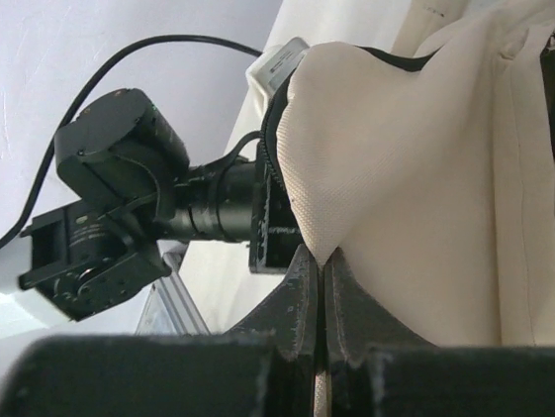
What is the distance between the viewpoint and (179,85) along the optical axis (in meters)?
0.690

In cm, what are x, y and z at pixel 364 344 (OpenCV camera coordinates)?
(1.5, 2.3, 7.0)

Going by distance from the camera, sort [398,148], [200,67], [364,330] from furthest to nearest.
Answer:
1. [200,67]
2. [398,148]
3. [364,330]

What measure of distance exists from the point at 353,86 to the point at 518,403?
0.509ft

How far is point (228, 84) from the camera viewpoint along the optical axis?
2.370ft

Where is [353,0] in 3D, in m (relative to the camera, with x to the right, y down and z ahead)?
(0.092, -0.249, 0.501)

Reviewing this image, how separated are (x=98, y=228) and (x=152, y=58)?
0.417 meters

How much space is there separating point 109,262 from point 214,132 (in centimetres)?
47.8

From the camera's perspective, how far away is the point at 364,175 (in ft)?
0.474

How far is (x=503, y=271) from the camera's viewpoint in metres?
0.225

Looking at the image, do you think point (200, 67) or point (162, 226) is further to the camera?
point (200, 67)

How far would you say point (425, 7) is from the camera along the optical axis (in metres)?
0.389

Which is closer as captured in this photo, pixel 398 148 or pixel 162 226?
pixel 398 148

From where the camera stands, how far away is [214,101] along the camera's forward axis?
72.7 centimetres

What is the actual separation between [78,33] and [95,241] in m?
0.408

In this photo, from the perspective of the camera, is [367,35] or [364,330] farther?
[367,35]

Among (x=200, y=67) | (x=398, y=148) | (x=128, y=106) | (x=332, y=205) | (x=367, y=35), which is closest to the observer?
(x=332, y=205)

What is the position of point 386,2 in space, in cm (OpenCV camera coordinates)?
(12.0, -22.7, 45.6)

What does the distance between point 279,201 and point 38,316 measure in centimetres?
20.4

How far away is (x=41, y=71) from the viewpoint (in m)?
0.600

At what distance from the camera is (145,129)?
0.272 meters

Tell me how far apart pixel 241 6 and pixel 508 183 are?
562 millimetres

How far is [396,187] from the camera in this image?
6.18 inches
